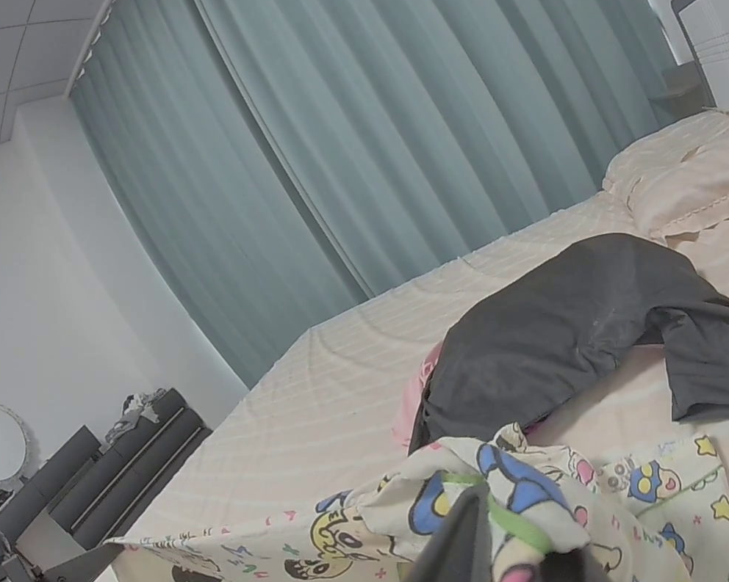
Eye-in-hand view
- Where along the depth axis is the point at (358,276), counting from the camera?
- 201.6 cm or so.
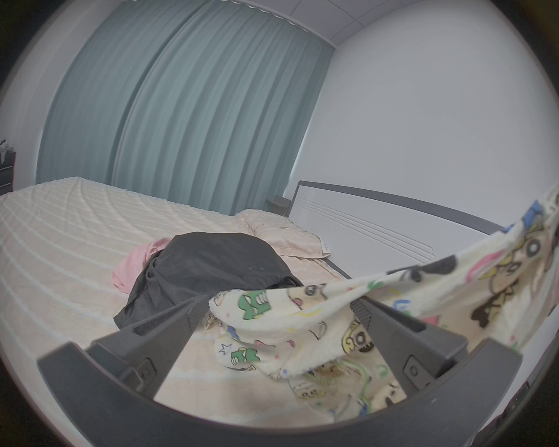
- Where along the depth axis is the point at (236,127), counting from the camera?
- 123.9 cm or so.
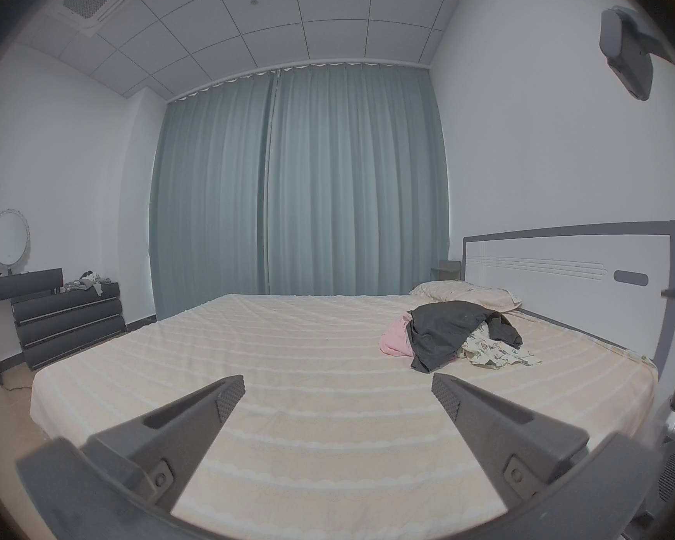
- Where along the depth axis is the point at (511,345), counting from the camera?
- 51.8 cm or so.
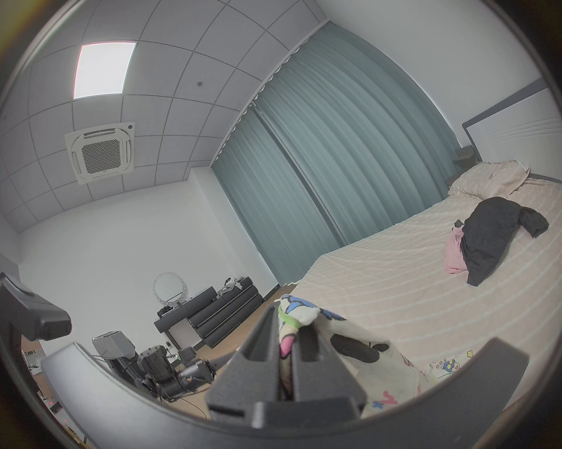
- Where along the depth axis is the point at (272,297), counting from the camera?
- 253.2 cm or so.
